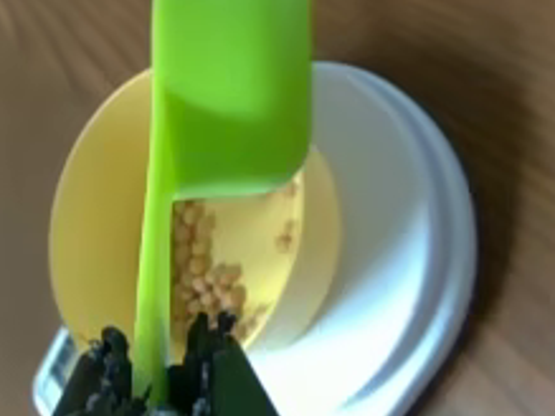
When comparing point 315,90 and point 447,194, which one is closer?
point 447,194

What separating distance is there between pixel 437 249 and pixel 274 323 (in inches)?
2.36

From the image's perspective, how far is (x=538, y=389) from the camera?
0.297 meters

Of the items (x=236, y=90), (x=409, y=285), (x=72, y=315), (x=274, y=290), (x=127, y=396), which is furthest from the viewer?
(x=72, y=315)

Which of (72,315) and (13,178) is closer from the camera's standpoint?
(72,315)

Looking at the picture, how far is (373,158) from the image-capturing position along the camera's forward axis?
0.304 m

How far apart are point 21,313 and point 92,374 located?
385 millimetres

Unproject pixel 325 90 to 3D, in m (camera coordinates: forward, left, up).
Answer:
(0.322, -0.018, 0.046)

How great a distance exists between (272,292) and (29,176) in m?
0.260

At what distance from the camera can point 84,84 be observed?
46.5 centimetres

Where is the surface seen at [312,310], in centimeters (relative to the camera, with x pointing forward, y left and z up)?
(29.7, -1.1, -3.5)

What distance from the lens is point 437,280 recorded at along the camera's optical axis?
0.293m

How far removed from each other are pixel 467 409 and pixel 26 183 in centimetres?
28.3

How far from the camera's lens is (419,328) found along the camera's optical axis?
0.962 ft

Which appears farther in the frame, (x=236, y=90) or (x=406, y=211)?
(x=406, y=211)

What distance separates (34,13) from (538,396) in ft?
1.224

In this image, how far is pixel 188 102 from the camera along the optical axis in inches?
4.39

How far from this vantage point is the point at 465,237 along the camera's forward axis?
302 mm

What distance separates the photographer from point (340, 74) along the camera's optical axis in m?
0.323

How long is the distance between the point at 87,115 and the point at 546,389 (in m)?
0.276

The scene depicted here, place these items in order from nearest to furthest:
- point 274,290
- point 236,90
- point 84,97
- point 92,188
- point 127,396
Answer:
point 127,396, point 236,90, point 274,290, point 92,188, point 84,97

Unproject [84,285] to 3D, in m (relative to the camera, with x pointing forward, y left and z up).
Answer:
(0.324, 0.077, -0.031)

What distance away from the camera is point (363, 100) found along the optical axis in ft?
1.028
